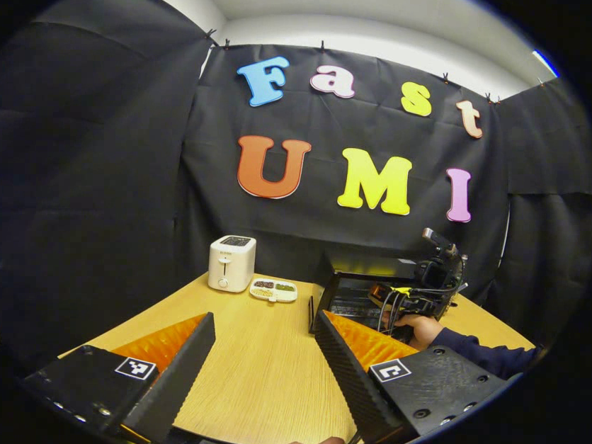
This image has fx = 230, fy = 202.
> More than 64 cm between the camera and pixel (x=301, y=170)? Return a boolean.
True
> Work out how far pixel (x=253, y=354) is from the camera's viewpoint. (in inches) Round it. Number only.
14
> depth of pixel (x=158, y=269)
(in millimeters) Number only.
785
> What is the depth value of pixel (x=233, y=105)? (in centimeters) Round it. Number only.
89
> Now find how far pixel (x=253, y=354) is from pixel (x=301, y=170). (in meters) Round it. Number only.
0.77
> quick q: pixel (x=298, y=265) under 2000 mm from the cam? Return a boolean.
True
